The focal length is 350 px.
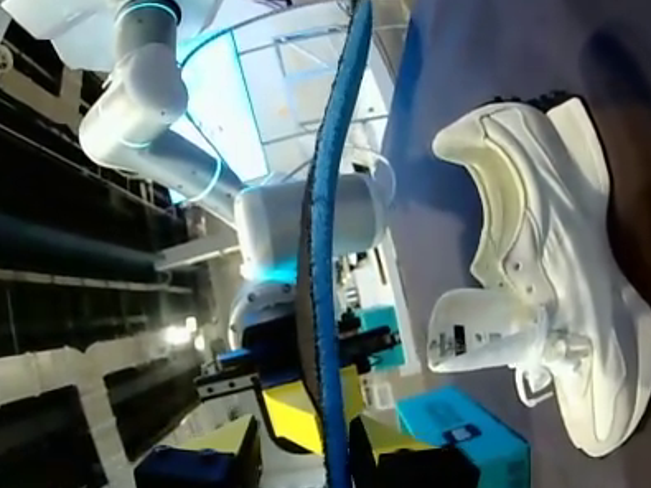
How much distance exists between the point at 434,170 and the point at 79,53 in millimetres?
732

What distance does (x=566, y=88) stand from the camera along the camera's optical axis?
0.212 metres

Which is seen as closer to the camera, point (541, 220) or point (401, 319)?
point (541, 220)

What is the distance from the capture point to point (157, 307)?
634.5 cm

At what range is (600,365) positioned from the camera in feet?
0.546

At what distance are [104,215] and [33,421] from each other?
372.6 centimetres

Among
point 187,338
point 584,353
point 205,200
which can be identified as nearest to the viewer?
point 584,353

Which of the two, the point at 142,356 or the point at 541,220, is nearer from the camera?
the point at 541,220

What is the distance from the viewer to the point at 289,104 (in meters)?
3.609

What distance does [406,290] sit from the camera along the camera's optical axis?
1.032 m

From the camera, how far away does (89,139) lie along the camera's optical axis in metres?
0.431

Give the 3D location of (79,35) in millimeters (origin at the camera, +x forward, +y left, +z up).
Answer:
(453, 453, 421)

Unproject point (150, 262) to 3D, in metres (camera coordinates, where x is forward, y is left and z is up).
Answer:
(6.384, 3.498, -0.314)

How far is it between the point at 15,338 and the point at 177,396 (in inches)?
152.57

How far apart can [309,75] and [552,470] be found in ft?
11.770

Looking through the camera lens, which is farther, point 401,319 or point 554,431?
point 401,319

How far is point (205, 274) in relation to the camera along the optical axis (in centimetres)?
711.4

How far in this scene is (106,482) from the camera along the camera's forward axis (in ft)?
11.535

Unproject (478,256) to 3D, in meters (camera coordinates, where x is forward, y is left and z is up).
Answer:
(0.253, -0.119, -0.007)

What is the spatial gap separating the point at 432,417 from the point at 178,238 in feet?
25.131

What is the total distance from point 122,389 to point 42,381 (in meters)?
1.712

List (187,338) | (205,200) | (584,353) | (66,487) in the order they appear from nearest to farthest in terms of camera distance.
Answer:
(584,353)
(205,200)
(66,487)
(187,338)

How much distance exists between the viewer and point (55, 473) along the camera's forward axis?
272.6cm
